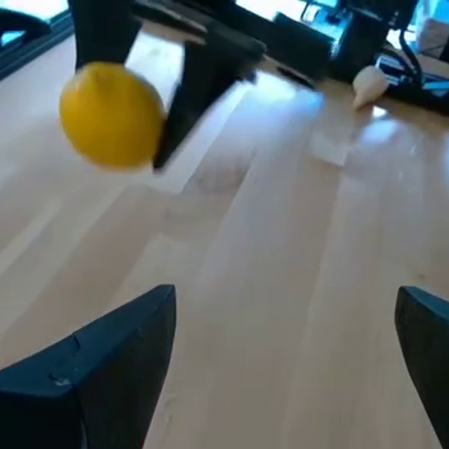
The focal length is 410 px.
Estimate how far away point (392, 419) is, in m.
0.280
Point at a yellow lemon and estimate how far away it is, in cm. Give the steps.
Pixel: (111, 107)
Edges: (60, 112), (163, 119)
Span in pixels = sqrt((163 - 60)**2 + (119 - 112)**2) = 103 px
True span ~ 5.0 cm
Distance from the camera = focal length * true span / span in pixels = 410 * 5.0 / 103 = 19.9 cm
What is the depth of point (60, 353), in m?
0.068
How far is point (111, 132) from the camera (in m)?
0.204
